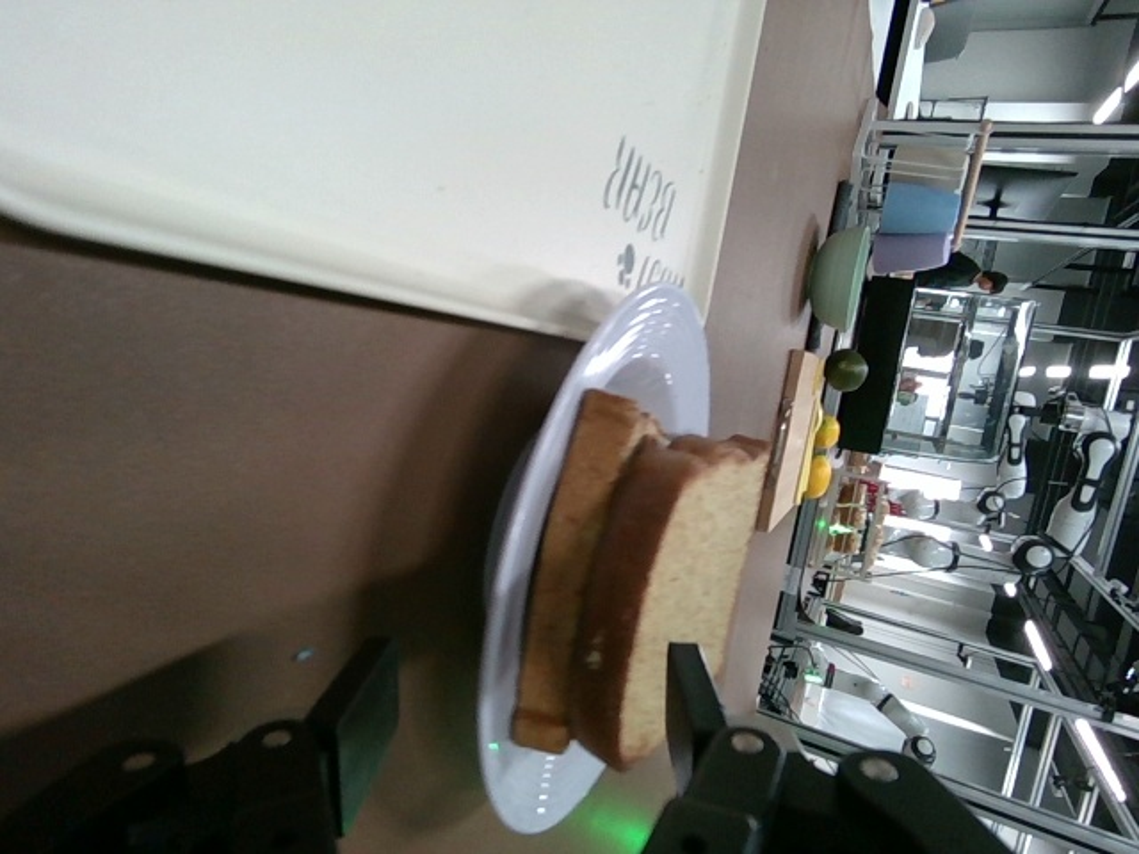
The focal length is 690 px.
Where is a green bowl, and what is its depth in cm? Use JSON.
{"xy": [844, 253], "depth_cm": 83.2}
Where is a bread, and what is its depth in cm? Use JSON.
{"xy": [611, 427], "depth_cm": 20.6}
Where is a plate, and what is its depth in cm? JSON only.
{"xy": [646, 354], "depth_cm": 26.5}
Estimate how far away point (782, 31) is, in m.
0.478
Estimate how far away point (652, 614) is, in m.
0.198
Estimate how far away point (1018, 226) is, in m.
1.667
